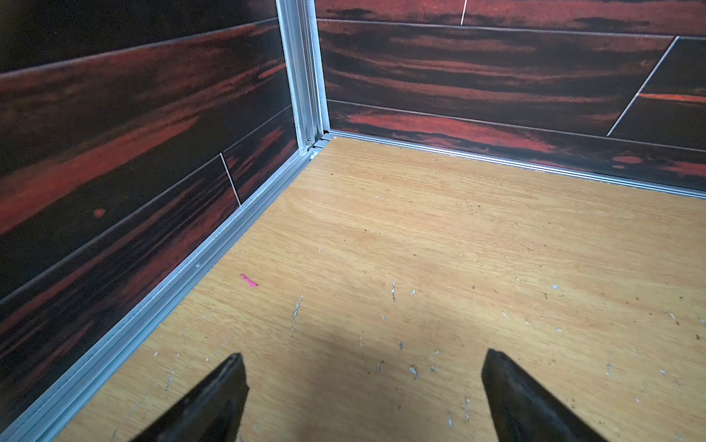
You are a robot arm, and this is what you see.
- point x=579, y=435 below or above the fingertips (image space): below
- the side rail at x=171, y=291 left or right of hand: left
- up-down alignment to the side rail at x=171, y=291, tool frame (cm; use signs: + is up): -7.9
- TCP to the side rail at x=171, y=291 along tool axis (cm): 12.9
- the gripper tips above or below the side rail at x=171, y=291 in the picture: below
